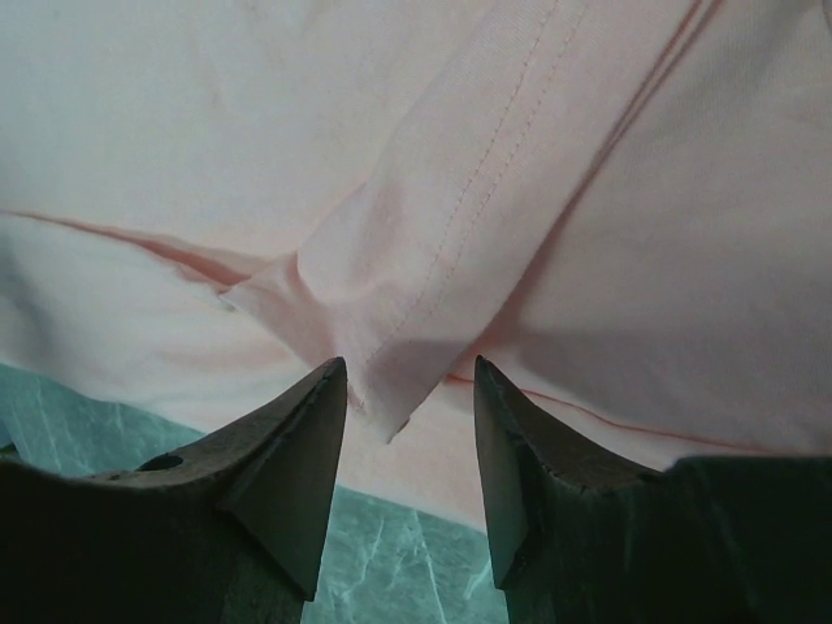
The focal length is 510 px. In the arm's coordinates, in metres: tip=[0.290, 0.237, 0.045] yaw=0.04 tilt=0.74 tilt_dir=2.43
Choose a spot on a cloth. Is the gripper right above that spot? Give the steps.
Cloth: at (576, 191)
Spot straight below the gripper: (437, 352)
Offset right in the picture ≈ 0.034 m
Offset up in the picture ≈ 0.051 m
Picture right, in the arm's axes = (cos(yaw), sin(yaw)) = (cos(0.04), sin(0.04)) = (0.999, 0.040)
Picture up, in the arm's axes = (-sin(yaw), cos(yaw)) = (-0.040, 0.999)
Move = offset right · picture right + offset up · picture up = 0.034 · (0.999, 0.040) + 0.051 · (-0.040, 0.999) = (0.032, 0.052) m
Target = tip + move = (0.290, 0.237) + (0.032, 0.052) = (0.322, 0.289) m
Distance to move = √(0.032² + 0.052²) = 0.061 m
Lined up (within 0.02 m)? 0.061 ≥ 0.02, so no
